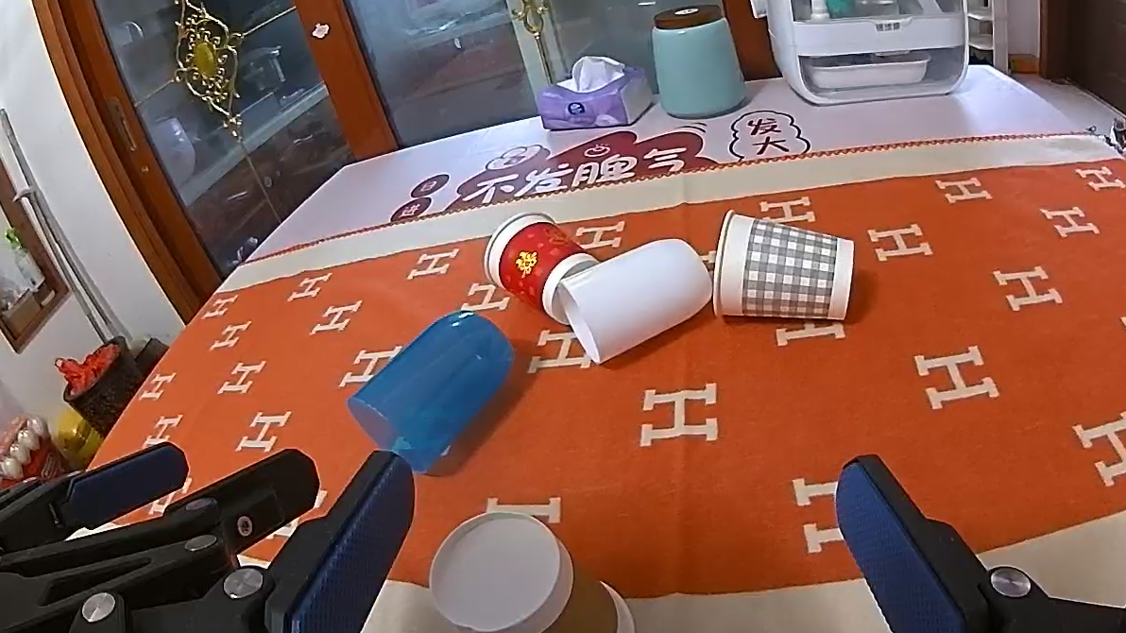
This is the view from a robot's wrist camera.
<question>After a horizontal flip of the picture, which one should I tell a viewer is the leftmost, the blue plastic cup at (435, 393) or the white cup at (633, 299)?
A) the blue plastic cup
B) the white cup</question>
<answer>B)</answer>
<question>A curtain drawn sideways across the camera's view hides the grey checked cup at (778, 265) sooner than the blue plastic cup at (435, 393). Was it drawn from the right or left?
A) left
B) right</question>
<answer>B)</answer>
